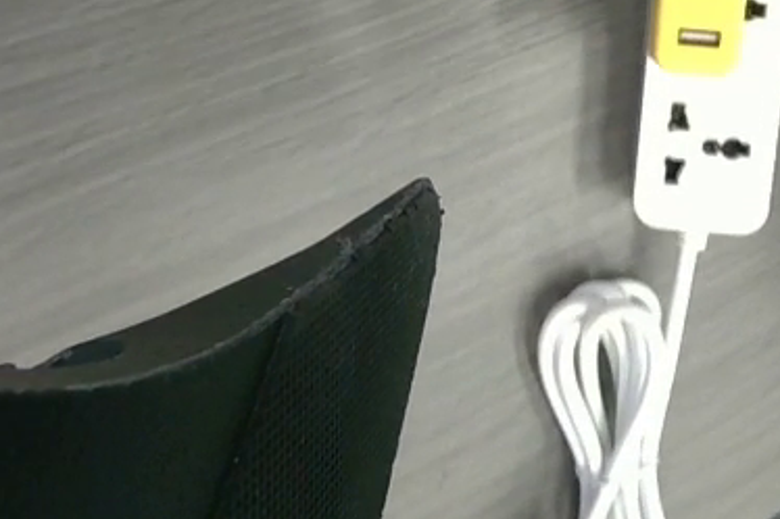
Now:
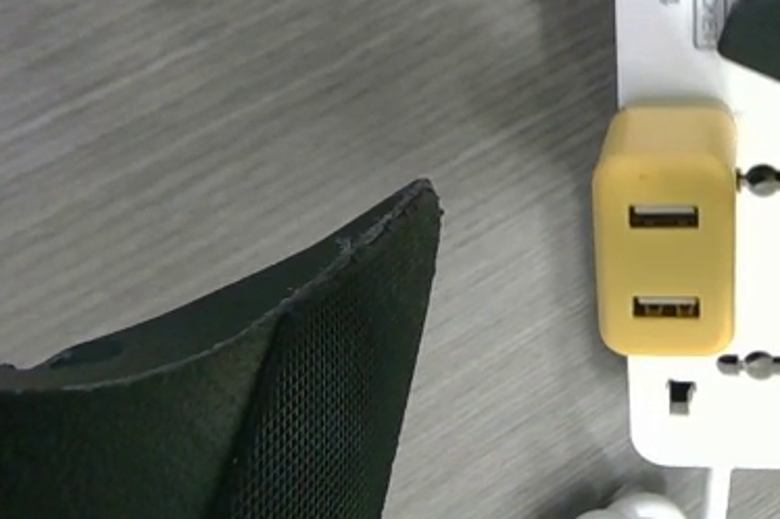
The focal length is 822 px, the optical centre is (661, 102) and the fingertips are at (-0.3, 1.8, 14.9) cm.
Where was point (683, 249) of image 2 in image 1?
[714, 0]
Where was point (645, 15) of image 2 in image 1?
out of view
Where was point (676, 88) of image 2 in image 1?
out of view
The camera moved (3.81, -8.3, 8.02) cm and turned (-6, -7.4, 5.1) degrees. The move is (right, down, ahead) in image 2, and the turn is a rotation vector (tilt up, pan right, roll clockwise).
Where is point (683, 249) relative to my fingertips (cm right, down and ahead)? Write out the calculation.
Match in image 1: (714, 0)
Lens distortion: small
Without the rotation = (714, 0) rotated by (6, 7.4, -5.1) degrees = (811, -101)
Disparity in y = -101 - 249 = -350 px
Pixels from centre = -101 - 102 = -203 px
Depth = (focal length × move down - pixels from centre × move ahead) / disparity = (822 × (-8.3) - (-203) × 8.02) / (-350) = (-6822.6 - (-1628.06)) / (-350) = -5194.54 / (-350) = 14.8 cm
Right of the camera = (x - centre x) × depth / focal length = (683 - 661) × 14.8 / 822 = 0.4 cm
Down from the camera = (y - centre y) × depth / focal length = (249 - 102) × 14.8 / 822 = 2.6 cm
From the fingertips = (right, down, depth) - fingertips = (0.4, 2.6, 14.8) - (-0.3, 1.8, 14.9) = (0.7, 0.8, -0.1) cm
Between the fingers? yes
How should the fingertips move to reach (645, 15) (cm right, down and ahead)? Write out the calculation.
Match in image 1: out of view, so can't triangulate
Estimated depth ≈ 18.2 cm
Right of the camera = (x - centre x) × depth / focal length = (645 - 661) × 18.2 / 822 = -0.4 cm
Down from the camera = (y - centre y) × depth / focal length = (15 - 102) × 18.2 / 822 = -1.9 cm
From the fingertips = (right, down, depth) - fingertips = (-0.4, -1.9, 18.2) - (-0.3, 1.8, 14.9) = (-0.1, -3.7, 3.3) cm
Between the fingers? no
